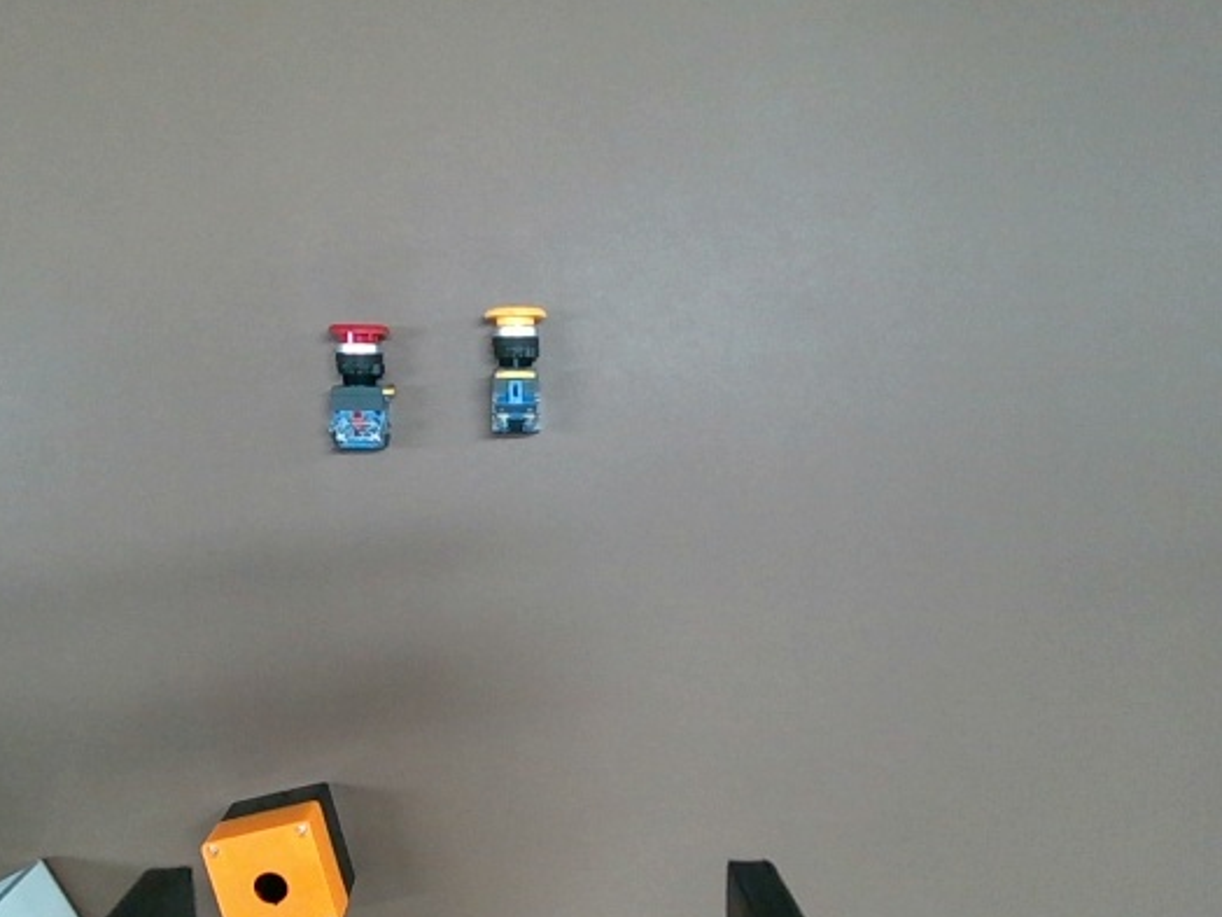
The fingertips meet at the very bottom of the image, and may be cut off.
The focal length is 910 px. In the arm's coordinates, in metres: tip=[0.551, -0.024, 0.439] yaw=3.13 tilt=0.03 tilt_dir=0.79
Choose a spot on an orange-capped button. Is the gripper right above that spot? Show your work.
Orange-capped button: pixel (516, 372)
Where the gripper would land: (511, 550)
Gap right in the picture ≈ 0.006 m
Gap up in the picture ≈ 0.116 m
Picture right, in the arm's axes = (cos(yaw), sin(yaw)) = (cos(3.13), sin(3.13)) = (-1.000, 0.012)
Picture up, in the arm's axes = (-sin(yaw), cos(yaw)) = (-0.012, -1.000)
Move = gap right × picture right + gap up × picture up = 0.006 × (-1.000, 0.012) + 0.116 × (-0.012, -1.000) = (-0.007, -0.116) m
Goal = tip + move = (0.551, -0.024) + (-0.007, -0.116) = (0.544, -0.140) m
Distance to move = √((-0.007)² + (-0.116)²) = 0.116 m
Lined up (within 0.02 m)? 0.116 ≥ 0.02, so no
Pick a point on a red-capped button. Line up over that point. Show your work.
Red-capped button: pixel (362, 386)
Where the gripper would land: (511, 550)
Gap right in the picture ≈ -0.091 m
Gap up in the picture ≈ 0.108 m
Picture right, in the arm's axes = (cos(yaw), sin(yaw)) = (cos(3.13), sin(3.13)) = (-1.000, 0.012)
Picture up, in the arm's axes = (-sin(yaw), cos(yaw)) = (-0.012, -1.000)
Move = gap right × picture right + gap up × picture up = -0.091 × (-1.000, 0.012) + 0.108 × (-0.012, -1.000) = (0.090, -0.109) m
Goal = tip + move = (0.551, -0.024) + (0.090, -0.109) = (0.641, -0.133) m
Distance to move = √(0.090² + (-0.109)²) = 0.141 m
Lined up before the move (within 0.02 m)? 0.141 ≥ 0.02, so no
